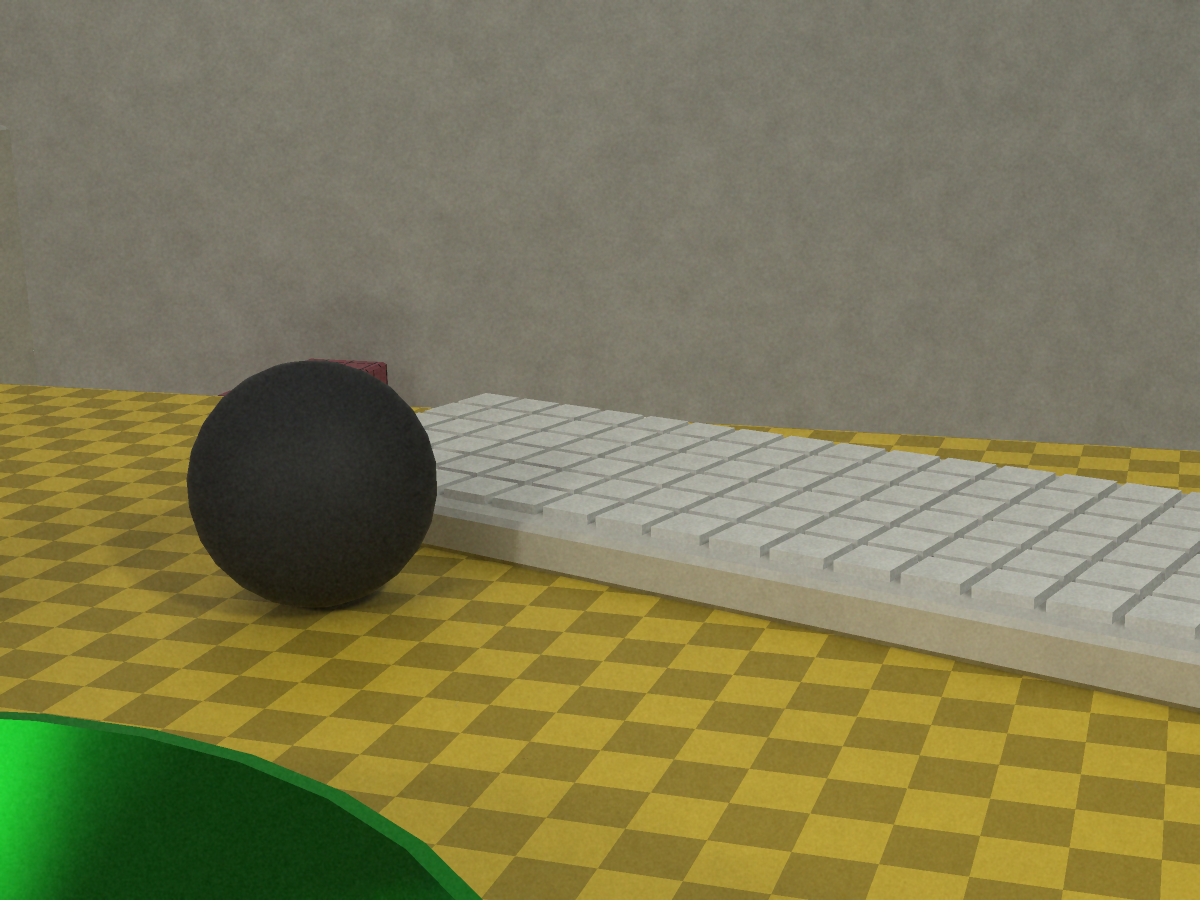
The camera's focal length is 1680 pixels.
<question>What's the depth to the surface at (542,277) in inches? Answer in JSON.</question>
<answer>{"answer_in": 100.1}</answer>
<question>At what distance from the camera does the surface at (87,744) appear in inches? Answer in JSON.</question>
<answer>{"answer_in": 10.5}</answer>
<question>the depth at the ball @ (312,484) in inches? Answer in JSON.</question>
<answer>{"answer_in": 16.6}</answer>
<question>How far away from the viewer does the keyboard @ (836,538) sit in inches? Answer in JSON.</question>
<answer>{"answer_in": 17.8}</answer>
